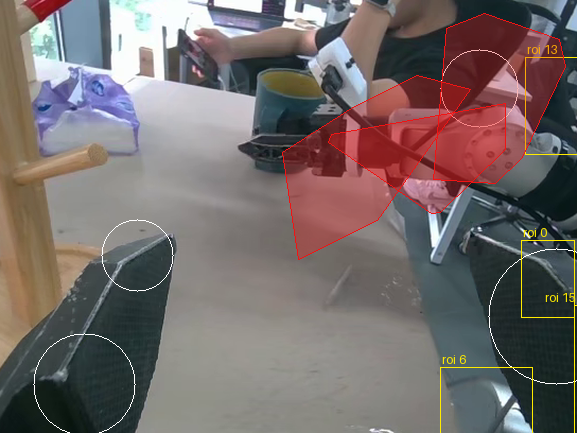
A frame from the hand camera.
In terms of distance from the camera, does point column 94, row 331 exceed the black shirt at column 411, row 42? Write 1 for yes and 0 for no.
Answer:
0
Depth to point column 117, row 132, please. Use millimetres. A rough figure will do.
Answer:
438 millimetres
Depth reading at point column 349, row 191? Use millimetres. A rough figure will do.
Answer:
477 millimetres
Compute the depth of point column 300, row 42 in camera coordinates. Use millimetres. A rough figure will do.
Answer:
1061 millimetres
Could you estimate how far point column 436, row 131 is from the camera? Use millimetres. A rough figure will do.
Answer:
329 millimetres
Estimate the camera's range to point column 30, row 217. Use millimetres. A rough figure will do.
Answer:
209 millimetres
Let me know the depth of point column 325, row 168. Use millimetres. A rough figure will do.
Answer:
379 millimetres
